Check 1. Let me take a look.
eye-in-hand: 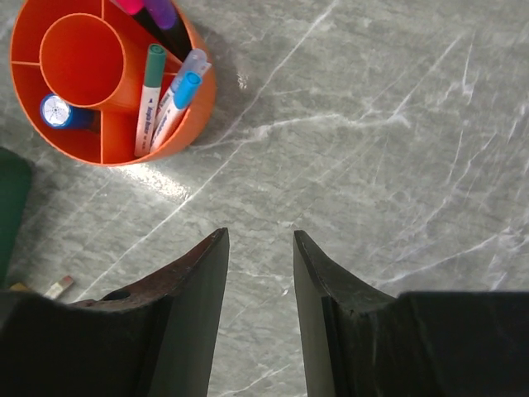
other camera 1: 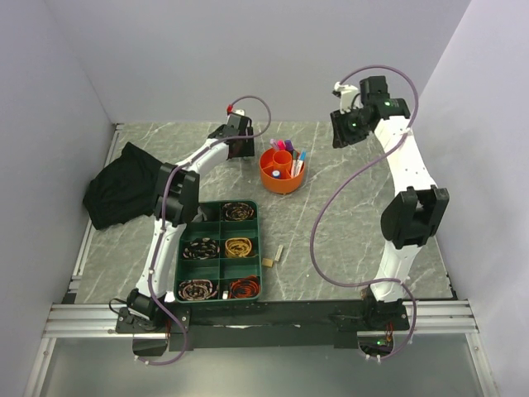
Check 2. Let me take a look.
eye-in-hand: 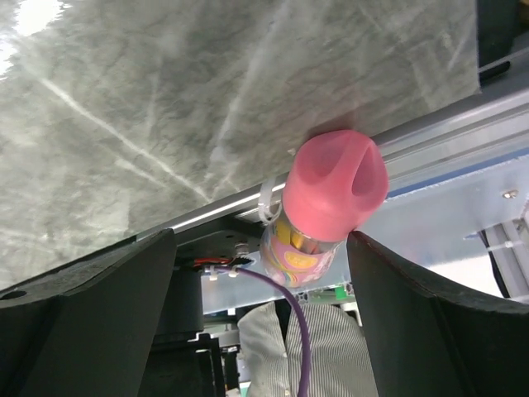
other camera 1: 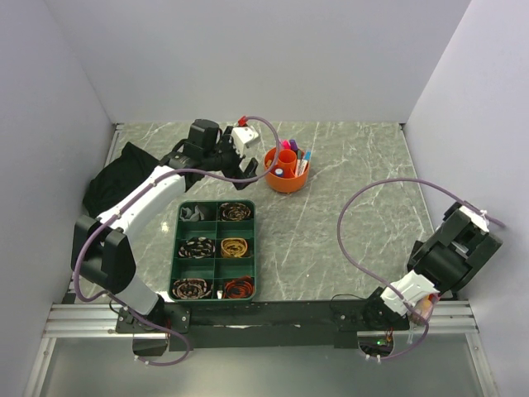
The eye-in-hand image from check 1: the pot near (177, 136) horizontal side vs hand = left
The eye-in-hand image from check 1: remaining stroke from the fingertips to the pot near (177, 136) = 123 millimeters
